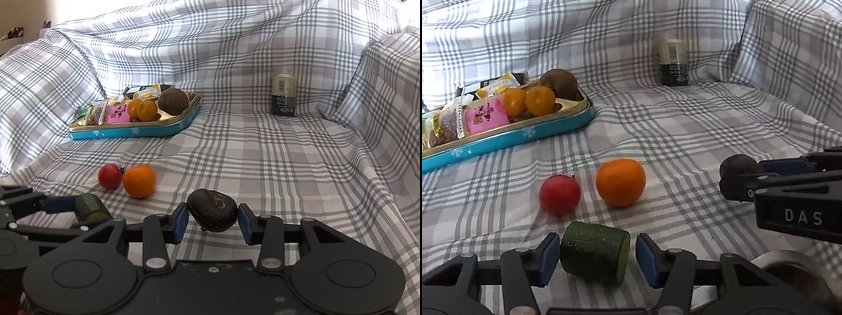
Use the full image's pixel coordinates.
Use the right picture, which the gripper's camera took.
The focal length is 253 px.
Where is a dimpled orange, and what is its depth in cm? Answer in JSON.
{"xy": [620, 182], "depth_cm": 19.3}
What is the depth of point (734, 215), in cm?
18.9
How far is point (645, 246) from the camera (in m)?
0.12
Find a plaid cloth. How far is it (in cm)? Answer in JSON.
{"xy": [679, 136], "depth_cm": 29.5}
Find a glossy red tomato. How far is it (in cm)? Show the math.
Location: (560, 194)
Endpoints: (556, 216), (563, 174)
Size in the image = √((563 - 556)² + (216 - 174)²) = 43 px
Real size ≈ 3.5 cm
Distance = focal length · real size / size in the image = 253 · 3.5 / 43 = 20.6 cm
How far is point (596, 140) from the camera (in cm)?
29.8
